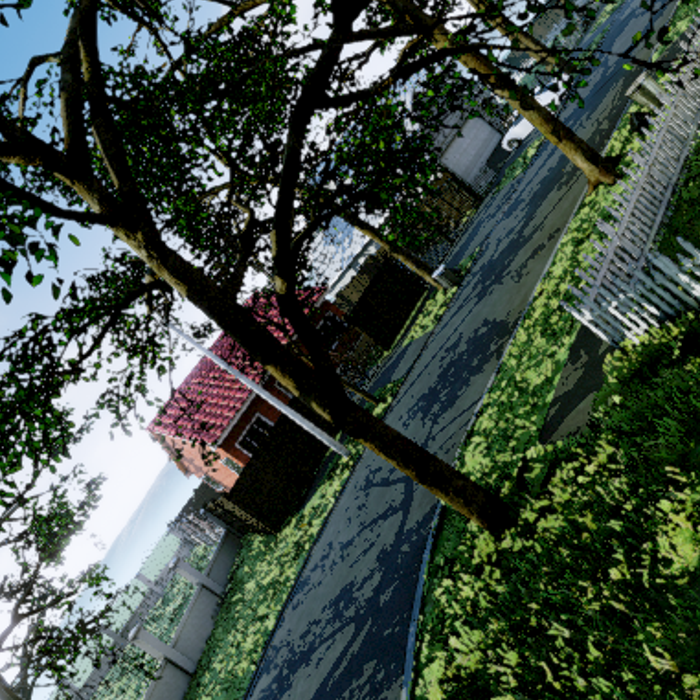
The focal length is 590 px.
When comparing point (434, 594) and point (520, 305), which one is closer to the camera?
point (434, 594)

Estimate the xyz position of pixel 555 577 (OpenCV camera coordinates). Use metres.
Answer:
(2.42, 2.70, 7.03)

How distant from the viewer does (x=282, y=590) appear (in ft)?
55.4

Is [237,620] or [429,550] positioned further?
[237,620]

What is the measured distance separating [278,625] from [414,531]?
6.10 meters

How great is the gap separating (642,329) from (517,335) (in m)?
5.25

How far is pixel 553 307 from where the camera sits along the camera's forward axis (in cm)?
1302

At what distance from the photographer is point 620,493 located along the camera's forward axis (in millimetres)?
7205

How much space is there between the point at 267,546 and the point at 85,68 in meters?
18.7

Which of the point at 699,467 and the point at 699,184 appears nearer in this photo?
the point at 699,467

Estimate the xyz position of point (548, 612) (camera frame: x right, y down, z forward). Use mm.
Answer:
(2217, 2954, 6672)

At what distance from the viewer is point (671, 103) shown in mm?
12173

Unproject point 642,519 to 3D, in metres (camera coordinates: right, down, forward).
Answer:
(3.05, 1.77, 6.27)

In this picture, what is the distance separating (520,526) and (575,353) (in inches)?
137

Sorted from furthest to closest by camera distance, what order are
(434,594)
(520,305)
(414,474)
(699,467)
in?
(520,305) > (434,594) > (414,474) > (699,467)

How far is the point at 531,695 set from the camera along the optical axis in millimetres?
6444

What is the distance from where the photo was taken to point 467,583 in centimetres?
890

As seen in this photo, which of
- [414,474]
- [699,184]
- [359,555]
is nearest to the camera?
[414,474]

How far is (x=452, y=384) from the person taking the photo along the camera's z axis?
52.5 feet

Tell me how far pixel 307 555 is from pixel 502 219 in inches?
605

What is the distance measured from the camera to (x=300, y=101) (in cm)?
583

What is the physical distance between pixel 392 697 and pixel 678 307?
7.01 m

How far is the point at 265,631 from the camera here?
1593 centimetres
